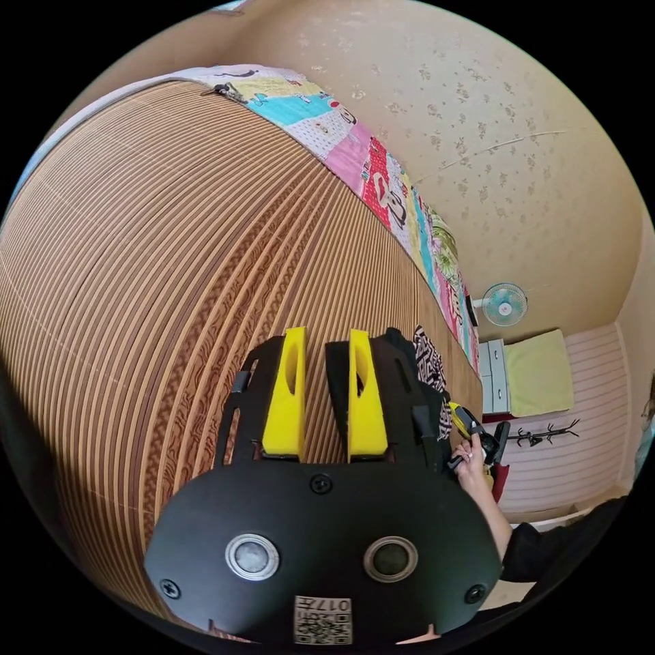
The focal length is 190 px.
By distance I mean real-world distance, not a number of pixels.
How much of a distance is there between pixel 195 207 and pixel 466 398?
3.765 feet

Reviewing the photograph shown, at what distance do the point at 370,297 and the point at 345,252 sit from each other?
0.083m

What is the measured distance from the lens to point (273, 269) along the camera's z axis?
19.4 cm

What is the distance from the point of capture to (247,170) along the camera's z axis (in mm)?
179

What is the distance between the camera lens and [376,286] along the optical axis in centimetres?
33.7

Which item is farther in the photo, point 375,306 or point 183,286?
point 375,306

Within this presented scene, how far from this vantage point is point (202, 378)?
0.132 meters

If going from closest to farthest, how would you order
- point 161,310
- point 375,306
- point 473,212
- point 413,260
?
point 161,310 < point 375,306 < point 413,260 < point 473,212

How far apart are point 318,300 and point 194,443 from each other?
200mm

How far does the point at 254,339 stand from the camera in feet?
0.559

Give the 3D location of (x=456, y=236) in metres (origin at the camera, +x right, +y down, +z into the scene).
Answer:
(0.920, -0.724, 1.147)

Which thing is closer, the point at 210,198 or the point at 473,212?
the point at 210,198

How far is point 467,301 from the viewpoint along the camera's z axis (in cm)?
140.5

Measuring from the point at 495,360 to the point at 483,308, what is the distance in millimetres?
1069

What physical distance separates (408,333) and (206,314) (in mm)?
365

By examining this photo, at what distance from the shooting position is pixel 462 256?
1285mm

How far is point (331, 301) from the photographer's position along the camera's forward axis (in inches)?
9.79

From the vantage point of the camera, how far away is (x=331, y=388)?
21.5 cm

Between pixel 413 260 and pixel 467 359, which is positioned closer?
pixel 413 260

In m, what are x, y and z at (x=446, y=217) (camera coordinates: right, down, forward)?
(0.788, -0.804, 1.045)

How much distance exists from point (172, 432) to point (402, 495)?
0.160 m

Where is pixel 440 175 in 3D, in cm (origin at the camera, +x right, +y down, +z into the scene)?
(65.0, -95.1, 80.8)

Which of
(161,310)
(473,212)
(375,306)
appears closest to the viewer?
(161,310)
